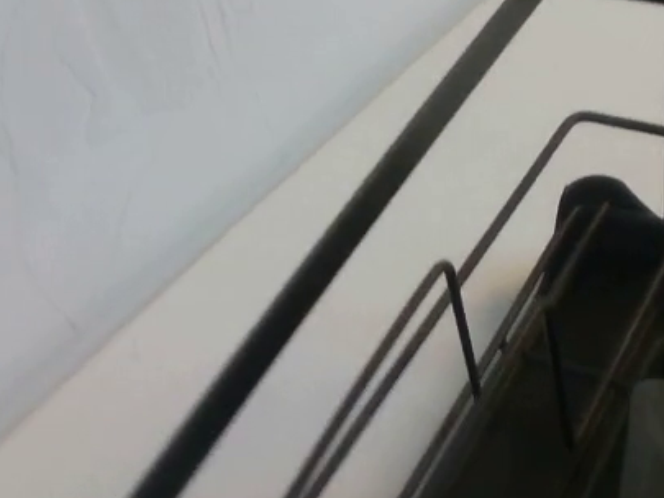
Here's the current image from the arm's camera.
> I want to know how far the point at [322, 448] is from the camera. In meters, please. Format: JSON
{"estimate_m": 0.404}
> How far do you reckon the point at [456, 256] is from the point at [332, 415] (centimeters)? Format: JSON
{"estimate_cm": 9.9}
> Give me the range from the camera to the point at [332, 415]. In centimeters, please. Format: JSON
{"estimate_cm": 42.9}
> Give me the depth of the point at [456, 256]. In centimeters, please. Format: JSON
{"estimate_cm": 47.0}
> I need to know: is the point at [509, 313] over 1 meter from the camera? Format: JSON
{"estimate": false}
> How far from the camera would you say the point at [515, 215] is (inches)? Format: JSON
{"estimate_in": 18.5}
